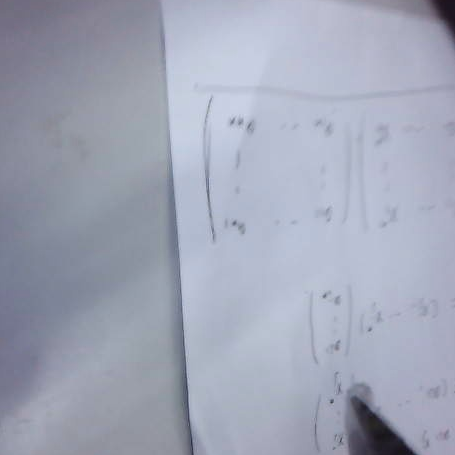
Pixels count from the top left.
Measured only along the gripper's pointing direction, how far away from the fingertips is the paper located at (349, 188) in mm? Reply in plain English.
Answer: Around 109 millimeters forward.
So if I just push forward from here, do I pass within 40 millimeters of the paper located at (349, 188)? Write 1 for yes and 0 for no.
Answer: 0
